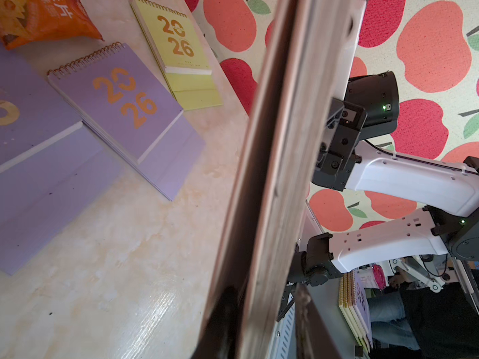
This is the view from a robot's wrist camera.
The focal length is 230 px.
In gripper coordinates, the offset from the fingertips to the orange snack packet is 10.4 inches to the left, 5.0 inches up and 9.7 inches forward.
